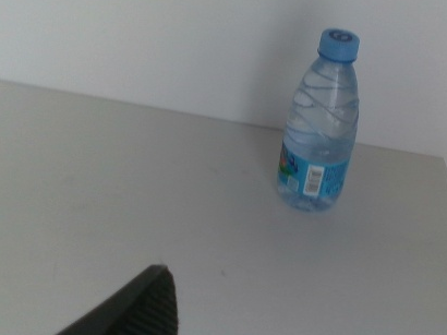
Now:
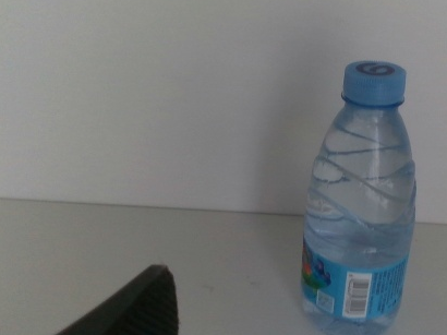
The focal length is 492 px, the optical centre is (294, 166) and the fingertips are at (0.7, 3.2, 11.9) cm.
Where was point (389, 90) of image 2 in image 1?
[348, 51]
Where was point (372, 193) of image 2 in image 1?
[330, 116]
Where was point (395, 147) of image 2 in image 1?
[347, 88]
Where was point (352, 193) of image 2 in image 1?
[318, 115]
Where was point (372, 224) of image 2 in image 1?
[328, 136]
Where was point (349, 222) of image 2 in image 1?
[314, 133]
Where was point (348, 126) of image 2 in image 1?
[319, 70]
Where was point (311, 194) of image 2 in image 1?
[291, 113]
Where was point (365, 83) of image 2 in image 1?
[333, 45]
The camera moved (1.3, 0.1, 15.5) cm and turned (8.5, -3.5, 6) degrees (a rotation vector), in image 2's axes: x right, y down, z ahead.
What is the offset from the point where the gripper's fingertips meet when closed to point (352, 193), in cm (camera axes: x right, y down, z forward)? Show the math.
In image 1: (318, 115)
Lens distortion: small
Corrected for the turn = (318, 115) rotated by (-8.5, 3.5, -6) degrees = (346, 184)
Shift in y = 184 - 193 = -9 px, too small to triangulate
Depth by eye ≈ 27.3 cm
Right of the camera = (x - centre x) * depth / focal length = (352 - 294) * 27.3 / 492 = 3.2 cm
Down from the camera = (y - centre y) * depth / focal length = (193 - 166) * 27.3 / 492 = 1.5 cm
Offset = (right, down, depth) - fingertips = (3.2, 1.5, 27.3) - (0.7, 3.2, 11.9) = (2.5, -1.7, 15.4) cm
Between the fingers? no
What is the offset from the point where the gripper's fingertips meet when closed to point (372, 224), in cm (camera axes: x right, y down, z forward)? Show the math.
In image 1: (328, 136)
Lens distortion: small, but the parallax is too slight for a reliable depth
Depth by eye ≈ 27.5 cm
Right of the camera = (x - centre x) * depth / focal length = (372 - 294) * 27.5 / 492 = 4.4 cm
Down from the camera = (y - centre y) * depth / focal length = (224 - 166) * 27.5 / 492 = 3.2 cm
Offset = (right, down, depth) - fingertips = (4.4, 3.2, 27.5) - (0.7, 3.2, 11.9) = (3.7, 0.0, 15.6) cm
Between the fingers? no
